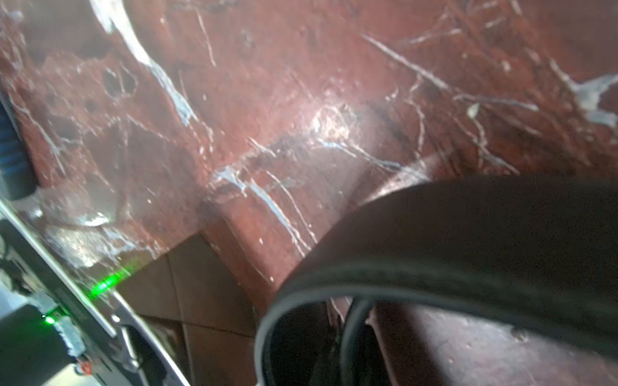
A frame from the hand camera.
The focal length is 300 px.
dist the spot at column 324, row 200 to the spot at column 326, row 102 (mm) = 32
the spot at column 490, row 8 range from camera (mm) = 57
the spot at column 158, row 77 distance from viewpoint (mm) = 125
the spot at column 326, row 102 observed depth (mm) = 88
